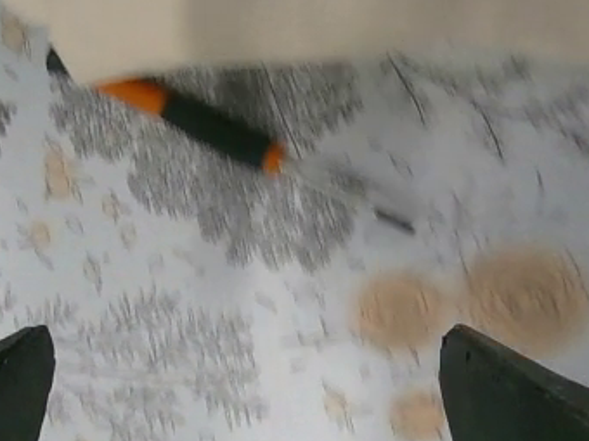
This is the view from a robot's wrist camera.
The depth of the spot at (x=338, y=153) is 23.4 centimetres.
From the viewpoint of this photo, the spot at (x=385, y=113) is 22.8 centimetres away.
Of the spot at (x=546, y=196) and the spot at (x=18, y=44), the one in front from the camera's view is the spot at (x=546, y=196).
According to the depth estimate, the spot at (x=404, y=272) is 23.4 centimetres from the camera.
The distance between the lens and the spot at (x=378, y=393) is 24.3 centimetres.
